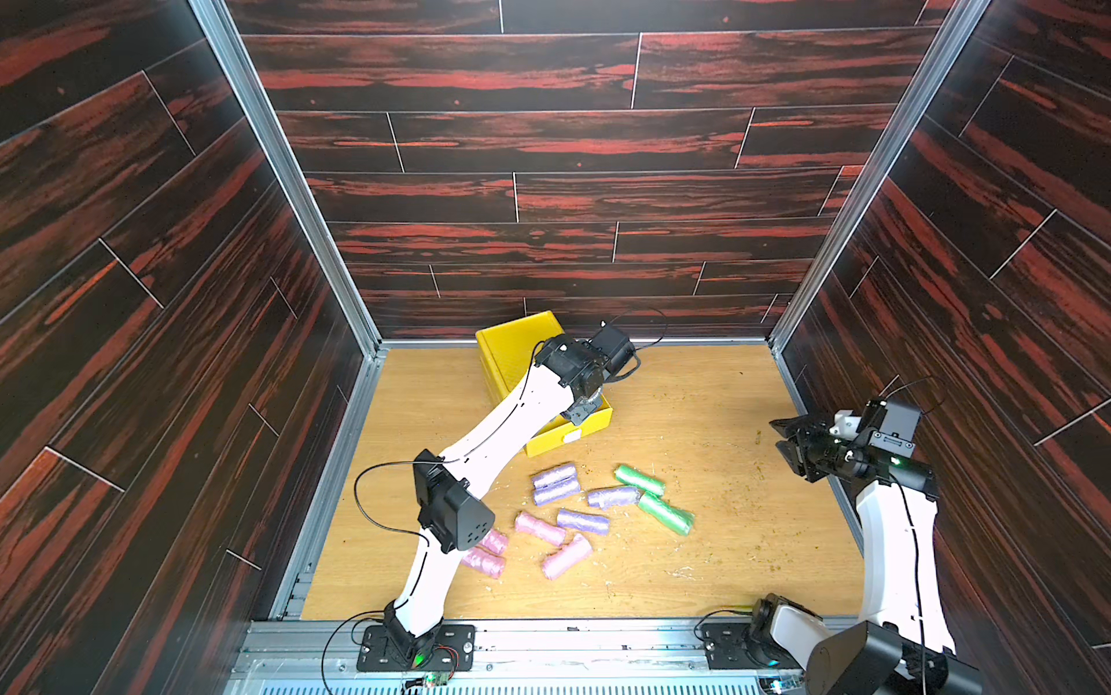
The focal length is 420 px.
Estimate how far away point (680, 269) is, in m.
1.064
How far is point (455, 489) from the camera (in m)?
0.489
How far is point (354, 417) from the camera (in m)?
1.123
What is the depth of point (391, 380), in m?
1.152
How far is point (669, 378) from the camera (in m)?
1.171
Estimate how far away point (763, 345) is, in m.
1.242
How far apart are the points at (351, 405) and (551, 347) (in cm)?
81.4
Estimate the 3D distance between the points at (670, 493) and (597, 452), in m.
0.189
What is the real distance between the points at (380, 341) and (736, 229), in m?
1.010
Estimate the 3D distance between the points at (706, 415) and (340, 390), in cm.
95.0
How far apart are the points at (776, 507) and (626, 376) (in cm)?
52.2
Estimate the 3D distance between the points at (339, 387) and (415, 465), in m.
0.709
